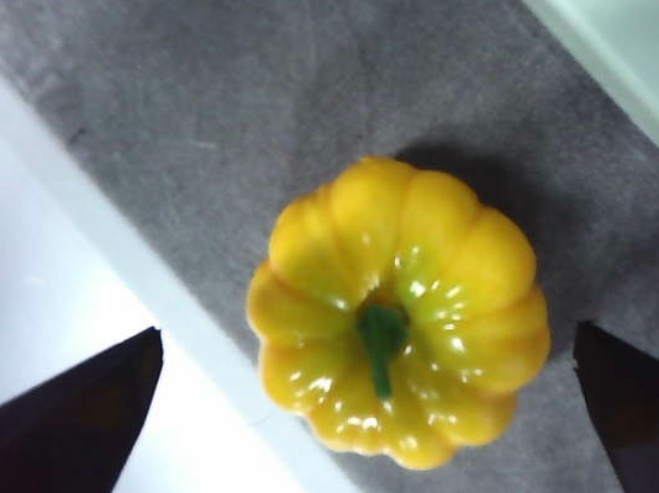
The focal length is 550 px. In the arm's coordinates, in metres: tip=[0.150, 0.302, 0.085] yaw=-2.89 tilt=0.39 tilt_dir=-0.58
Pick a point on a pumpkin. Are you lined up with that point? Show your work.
Pumpkin: pixel (395, 309)
Where the gripper would land: (380, 332)
Error right in the picture ≈ 0.002 m
Error up in the picture ≈ 0.005 m
Picture right, in the arm's axes = (cos(yaw), sin(yaw)) = (cos(-2.89), sin(-2.89)) = (-0.969, -0.249)
Picture up, in the arm's axes = (-sin(yaw), cos(yaw)) = (0.249, -0.969)
Move = error right × picture right + error up × picture up = 0.002 × (-0.969, -0.249) + 0.005 × (0.249, -0.969) = (-0.001, -0.005) m
New position = tip + move = (0.150, 0.302) + (-0.001, -0.005) = (0.149, 0.297) m
Length of the move = √((-0.001)² + (-0.005)²) = 0.005 m
Lined up (within 0.02 m)? 0.005 < 0.02, so yes
